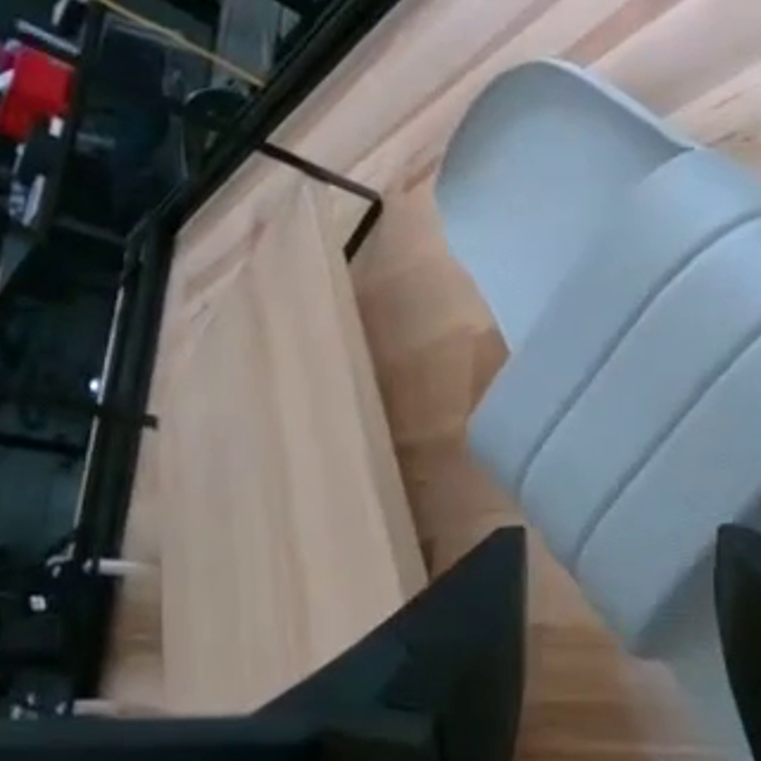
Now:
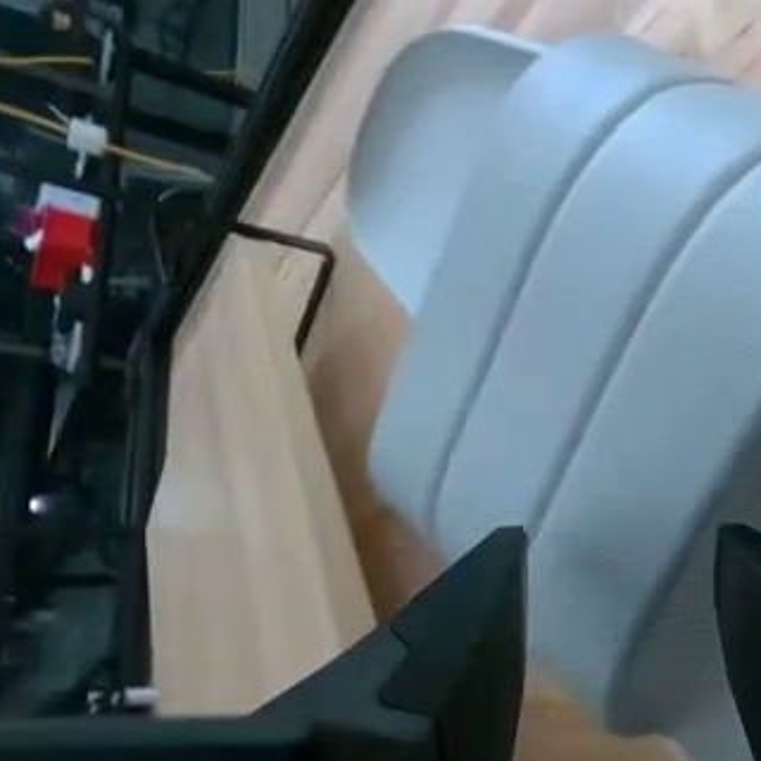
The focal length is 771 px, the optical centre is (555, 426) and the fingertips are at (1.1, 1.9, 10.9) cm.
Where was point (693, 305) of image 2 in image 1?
[748, 383]
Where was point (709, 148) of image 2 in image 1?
out of view
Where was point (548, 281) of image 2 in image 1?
[642, 344]
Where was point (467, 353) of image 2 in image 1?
[566, 378]
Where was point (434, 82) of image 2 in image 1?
[529, 104]
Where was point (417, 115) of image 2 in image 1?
[509, 129]
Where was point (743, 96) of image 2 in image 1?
out of view
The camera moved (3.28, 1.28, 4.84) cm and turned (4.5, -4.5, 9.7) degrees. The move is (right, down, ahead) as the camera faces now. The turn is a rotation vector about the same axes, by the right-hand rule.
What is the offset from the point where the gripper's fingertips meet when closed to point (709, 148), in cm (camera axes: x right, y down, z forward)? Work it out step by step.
In image 1: out of view, so can't triangulate
Estimated depth ≈ 10.6 cm
Right of the camera = (x - centre x) × depth / focal length = (709 - 555) × 10.6 / 771 = 2.1 cm
Down from the camera = (y - centre y) × depth / focal length = (148 - 426) × 10.6 / 771 = -3.8 cm
From the fingertips = (right, down, depth) - fingertips = (2.1, -3.8, 10.6) - (1.1, 1.9, 10.9) = (1.0, -5.7, -0.3) cm
Between the fingers? no
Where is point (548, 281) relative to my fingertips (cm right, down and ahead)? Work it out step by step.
In image 1: (642, 344)
Lens distortion: small
Without the rotation = (642, 344) rotated by (-4.5, 4.5, -9.7) degrees = (693, 385)
Disparity in x = 693 - 548 = 145 px
Pixels from centre = 693 - 555 = 138 px
Depth = (focal length × move right - pixels from centre × move ahead) / disparity = (771 × 3.28 - 138 × 4.84) / 145 = (2528.88 - 667.92) / 145 = 1860.96 / 145 = 12.8 cm
Right of the camera = (x - centre x) × depth / focal length = (548 - 555) × 12.8 / 771 = -0.1 cm
Down from the camera = (y - centre y) × depth / focal length = (281 - 426) × 12.8 / 771 = -2.4 cm
From the fingertips = (right, down, depth) - fingertips = (-0.1, -2.4, 12.8) - (1.1, 1.9, 10.9) = (-1.2, -4.3, 1.9) cm
Between the fingers? no
